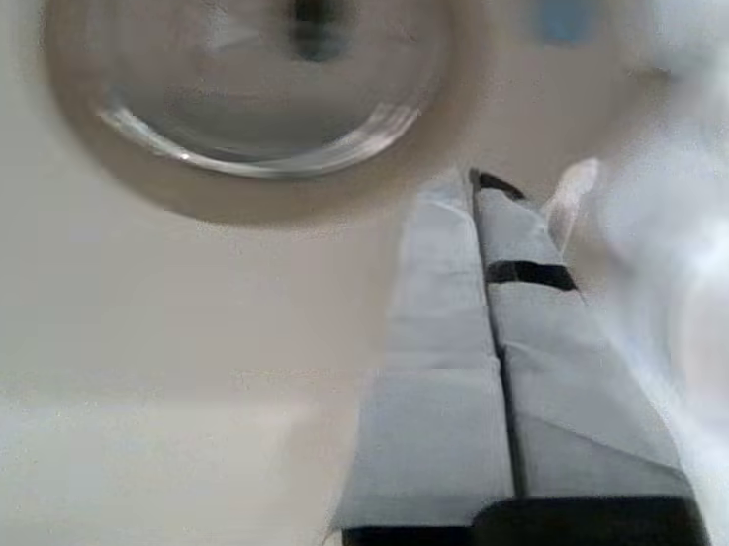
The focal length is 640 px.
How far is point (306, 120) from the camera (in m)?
0.45
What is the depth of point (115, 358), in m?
0.37
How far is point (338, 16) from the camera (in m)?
0.47
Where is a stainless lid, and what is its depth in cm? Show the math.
Position in the image: (261, 29)
Edges: (68, 36), (451, 22)
Size in the image = sqrt((451 - 68)^2 + (36 - 22)^2) = 383 px
True size ≈ 27.1 cm
Depth = focal length * true size / size in the image = 640 * 27.1 / 383 = 45.3 cm
